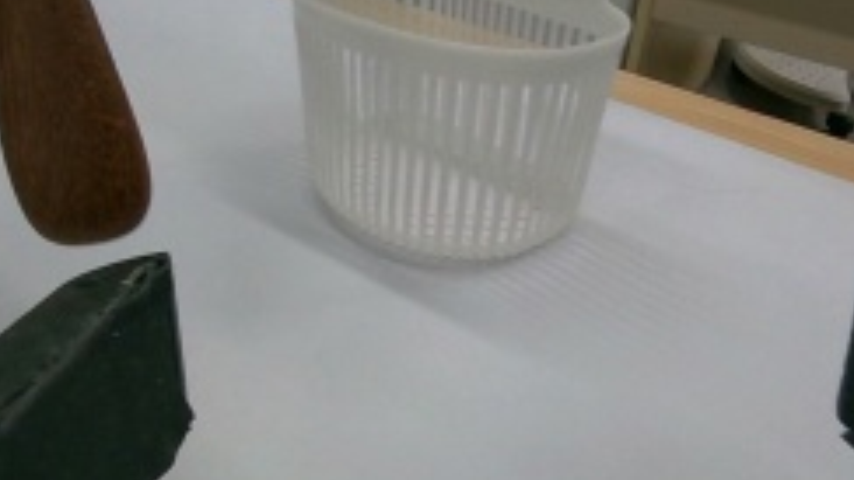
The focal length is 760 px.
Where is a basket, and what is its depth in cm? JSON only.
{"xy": [460, 106], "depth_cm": 26.8}
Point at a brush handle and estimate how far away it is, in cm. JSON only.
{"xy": [43, 47], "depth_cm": 16.4}
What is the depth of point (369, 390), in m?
0.25
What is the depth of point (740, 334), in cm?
28.8
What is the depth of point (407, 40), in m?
0.26
